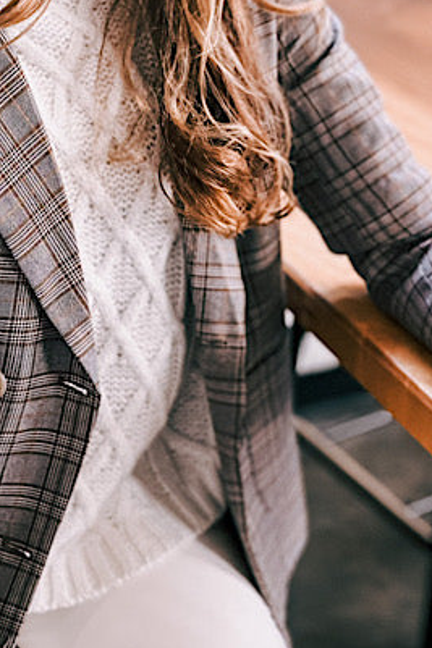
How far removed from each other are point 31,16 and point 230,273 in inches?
10.1

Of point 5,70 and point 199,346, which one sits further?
point 199,346

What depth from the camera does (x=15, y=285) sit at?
31.4 inches

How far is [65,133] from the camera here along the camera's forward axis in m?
0.84

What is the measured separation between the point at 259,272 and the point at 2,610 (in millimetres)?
331

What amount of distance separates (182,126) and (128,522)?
1.12 ft

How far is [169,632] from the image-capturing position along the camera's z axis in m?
0.93

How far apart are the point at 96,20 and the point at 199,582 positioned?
46cm

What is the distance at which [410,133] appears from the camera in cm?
125

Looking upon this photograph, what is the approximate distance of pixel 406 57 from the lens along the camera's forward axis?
4.75 ft

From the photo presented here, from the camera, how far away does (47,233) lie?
79 centimetres

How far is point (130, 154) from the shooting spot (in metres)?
0.86

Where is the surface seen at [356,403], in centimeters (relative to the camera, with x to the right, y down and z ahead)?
(26, 15, 222)

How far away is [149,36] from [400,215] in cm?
24

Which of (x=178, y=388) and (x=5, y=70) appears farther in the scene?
(x=178, y=388)

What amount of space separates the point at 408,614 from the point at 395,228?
101 centimetres

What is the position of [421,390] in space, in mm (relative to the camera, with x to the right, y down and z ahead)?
(151, 48, 867)

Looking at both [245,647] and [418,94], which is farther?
[418,94]

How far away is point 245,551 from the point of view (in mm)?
1004

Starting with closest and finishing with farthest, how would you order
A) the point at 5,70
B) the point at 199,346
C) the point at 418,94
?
1. the point at 5,70
2. the point at 199,346
3. the point at 418,94

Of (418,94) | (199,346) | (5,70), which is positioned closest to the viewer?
(5,70)

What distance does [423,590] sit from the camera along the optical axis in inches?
72.3

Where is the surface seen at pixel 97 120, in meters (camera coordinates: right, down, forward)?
(-0.09, -0.15, 0.85)
